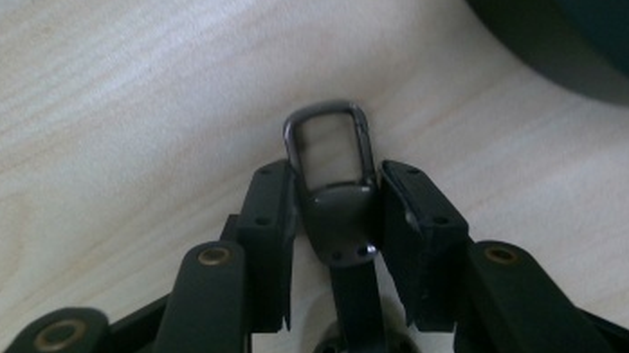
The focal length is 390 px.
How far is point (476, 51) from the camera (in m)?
0.098
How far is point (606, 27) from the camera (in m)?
0.097
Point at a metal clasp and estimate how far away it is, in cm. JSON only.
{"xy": [339, 206], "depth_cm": 8.7}
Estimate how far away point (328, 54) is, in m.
0.098
